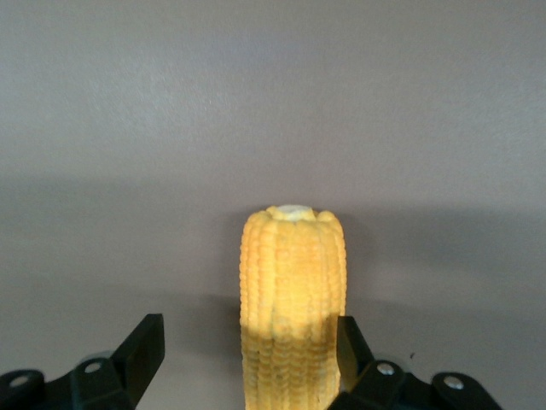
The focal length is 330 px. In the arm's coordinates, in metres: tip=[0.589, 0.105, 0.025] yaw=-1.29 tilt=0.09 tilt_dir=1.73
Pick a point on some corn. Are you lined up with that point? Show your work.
Corn: pixel (293, 266)
Going straight down, the gripper lands at: (253, 326)
Gap right in the picture ≈ 0.020 m
Gap up in the picture ≈ 0.037 m
Picture right, in the arm's axes = (cos(yaw), sin(yaw)) = (cos(-1.29), sin(-1.29)) = (0.277, -0.961)
Picture up, in the arm's axes = (-sin(yaw), cos(yaw)) = (0.961, 0.277)
Move = gap right · picture right + gap up · picture up = 0.020 · (0.277, -0.961) + 0.037 · (0.961, 0.277) = (0.041, -0.009) m
New position = tip + move = (0.589, 0.105) + (0.041, -0.009) = (0.630, 0.096) m
Length of the move = √(0.041² + (-0.009)²) = 0.042 m
Lined up (within 0.02 m)? 0.042 ≥ 0.02, so no
